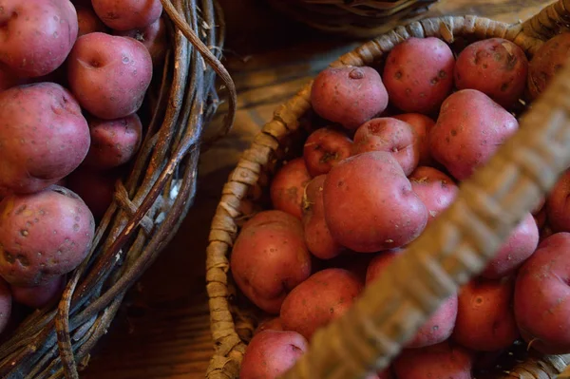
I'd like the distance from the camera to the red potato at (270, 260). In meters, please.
0.551 m
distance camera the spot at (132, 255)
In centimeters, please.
53.9 cm
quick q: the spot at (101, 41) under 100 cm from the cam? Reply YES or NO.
YES
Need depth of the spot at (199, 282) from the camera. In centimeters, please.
68.0 cm
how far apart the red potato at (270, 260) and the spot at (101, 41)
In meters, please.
0.180 m
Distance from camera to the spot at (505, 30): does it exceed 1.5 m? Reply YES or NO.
NO
